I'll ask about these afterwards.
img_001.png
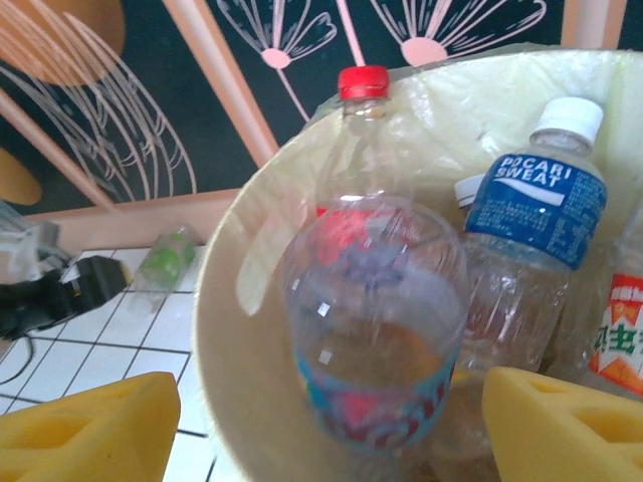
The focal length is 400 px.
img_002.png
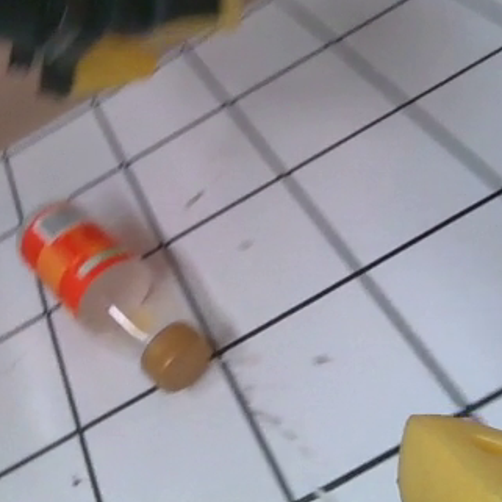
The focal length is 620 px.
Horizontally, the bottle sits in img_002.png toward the left.
